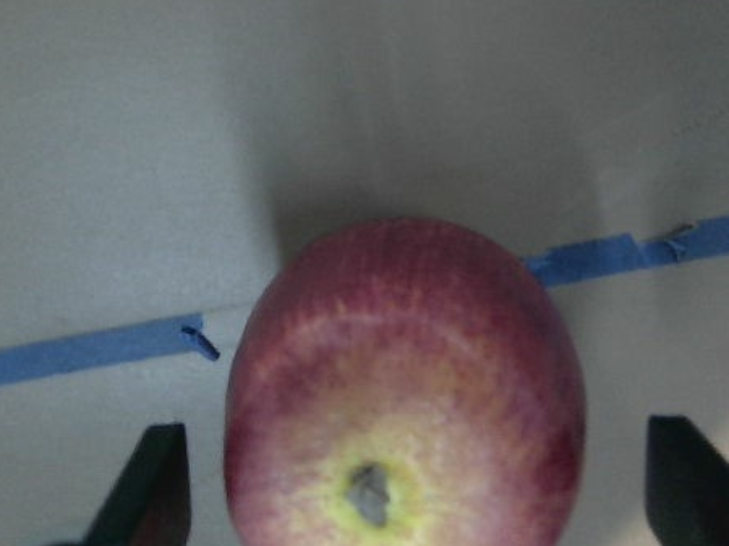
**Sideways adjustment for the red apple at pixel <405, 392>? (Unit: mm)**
For the red apple at pixel <405, 392>: 3 millimetres to the left.

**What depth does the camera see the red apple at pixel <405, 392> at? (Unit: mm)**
Somewhere near 127 millimetres.

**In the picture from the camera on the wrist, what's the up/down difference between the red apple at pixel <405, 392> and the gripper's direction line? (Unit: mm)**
23 millimetres up relative to the gripper axis.

